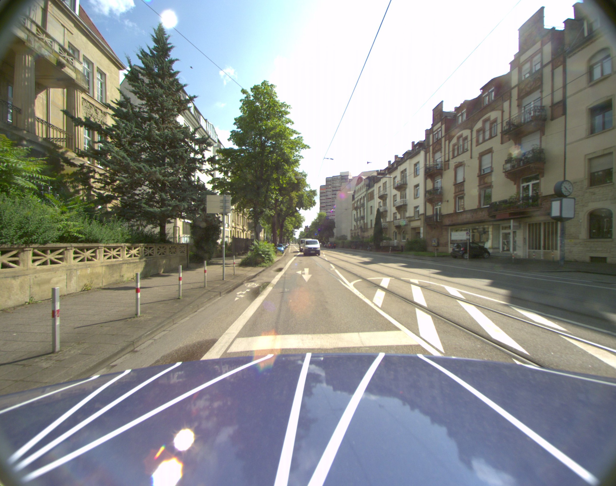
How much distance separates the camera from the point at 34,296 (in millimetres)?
5045

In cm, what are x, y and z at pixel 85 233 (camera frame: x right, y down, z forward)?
(-659, -34, 638)

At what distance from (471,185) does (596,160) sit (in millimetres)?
9935

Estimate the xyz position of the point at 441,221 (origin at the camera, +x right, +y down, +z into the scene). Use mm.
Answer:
(17651, -3204, 28781)

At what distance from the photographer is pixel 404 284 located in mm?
8330

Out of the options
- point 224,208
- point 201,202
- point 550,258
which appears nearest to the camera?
point 224,208

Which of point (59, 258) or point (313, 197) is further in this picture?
point (313, 197)

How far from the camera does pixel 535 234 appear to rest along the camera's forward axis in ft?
59.3

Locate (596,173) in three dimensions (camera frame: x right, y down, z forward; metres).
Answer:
(19.14, -4.80, 14.40)

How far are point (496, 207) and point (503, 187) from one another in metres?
2.05

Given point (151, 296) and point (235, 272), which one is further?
point (235, 272)

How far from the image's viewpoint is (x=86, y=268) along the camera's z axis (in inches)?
249

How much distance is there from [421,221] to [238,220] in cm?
3649

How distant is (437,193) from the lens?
29247 mm

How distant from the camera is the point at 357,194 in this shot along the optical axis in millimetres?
64909

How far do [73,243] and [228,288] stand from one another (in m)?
4.66

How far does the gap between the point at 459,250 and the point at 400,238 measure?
19346mm

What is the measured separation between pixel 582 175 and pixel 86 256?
27319 millimetres

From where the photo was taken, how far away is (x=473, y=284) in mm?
8312

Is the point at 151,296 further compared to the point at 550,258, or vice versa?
the point at 550,258

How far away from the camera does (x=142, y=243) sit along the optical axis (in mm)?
9183

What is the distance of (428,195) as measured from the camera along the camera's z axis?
30199 millimetres

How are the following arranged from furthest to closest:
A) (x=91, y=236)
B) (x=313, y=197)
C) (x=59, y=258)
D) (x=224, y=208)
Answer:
(x=313, y=197)
(x=224, y=208)
(x=91, y=236)
(x=59, y=258)
